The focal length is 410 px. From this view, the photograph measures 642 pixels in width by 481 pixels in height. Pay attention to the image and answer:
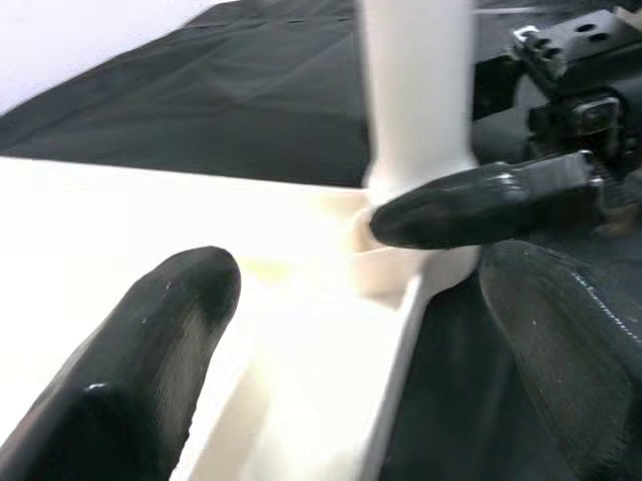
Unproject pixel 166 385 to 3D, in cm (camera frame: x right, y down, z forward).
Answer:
(-2.5, 2.3, 6.4)

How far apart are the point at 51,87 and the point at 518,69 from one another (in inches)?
19.35

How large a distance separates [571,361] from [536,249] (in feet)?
0.081

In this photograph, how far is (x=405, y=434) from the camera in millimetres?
150

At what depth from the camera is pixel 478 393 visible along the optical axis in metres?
0.156

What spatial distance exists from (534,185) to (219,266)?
9.6 centimetres

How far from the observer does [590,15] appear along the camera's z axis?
0.506 ft

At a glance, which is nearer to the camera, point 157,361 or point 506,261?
point 157,361

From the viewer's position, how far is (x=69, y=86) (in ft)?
1.455

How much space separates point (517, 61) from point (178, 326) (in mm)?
165

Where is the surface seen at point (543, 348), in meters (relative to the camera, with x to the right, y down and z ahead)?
(0.041, 0.021, 0.077)

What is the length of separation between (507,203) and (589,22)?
86 millimetres

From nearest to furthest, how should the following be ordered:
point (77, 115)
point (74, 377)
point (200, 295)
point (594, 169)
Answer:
point (74, 377) < point (200, 295) < point (594, 169) < point (77, 115)

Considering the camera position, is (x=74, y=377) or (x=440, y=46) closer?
(x=74, y=377)

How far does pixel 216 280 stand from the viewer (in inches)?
3.42

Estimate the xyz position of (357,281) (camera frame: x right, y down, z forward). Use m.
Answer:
(0.015, 0.019, 0.181)

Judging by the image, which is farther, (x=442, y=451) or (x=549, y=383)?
(x=442, y=451)

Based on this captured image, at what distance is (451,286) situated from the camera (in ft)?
0.611

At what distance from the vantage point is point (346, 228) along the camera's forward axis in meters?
0.185

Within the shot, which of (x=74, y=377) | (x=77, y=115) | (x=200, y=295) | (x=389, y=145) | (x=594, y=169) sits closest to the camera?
(x=74, y=377)

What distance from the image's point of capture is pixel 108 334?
62mm

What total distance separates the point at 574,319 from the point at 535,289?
0.45 inches

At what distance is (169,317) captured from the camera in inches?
2.64
